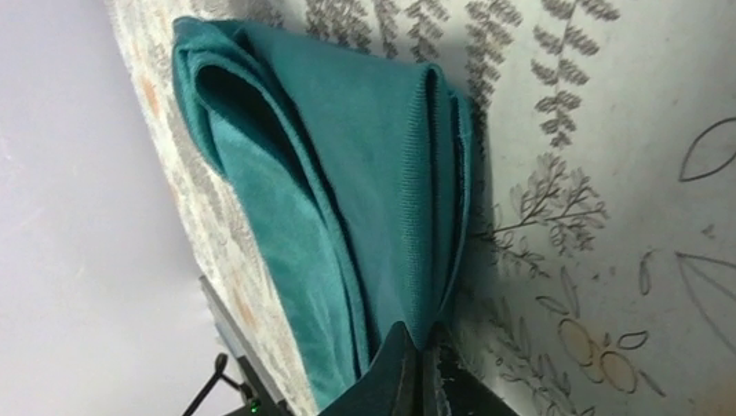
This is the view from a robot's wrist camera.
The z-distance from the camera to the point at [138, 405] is 85 centimeters.
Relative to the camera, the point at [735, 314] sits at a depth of 7 centimeters.
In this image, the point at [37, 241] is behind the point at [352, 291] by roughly 56 centimeters.
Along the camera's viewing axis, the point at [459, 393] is 9 centimeters out.
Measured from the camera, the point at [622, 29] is 8 centimeters away.
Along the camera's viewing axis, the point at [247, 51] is 19 centimeters out.
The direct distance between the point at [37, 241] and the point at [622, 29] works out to 79 centimeters.
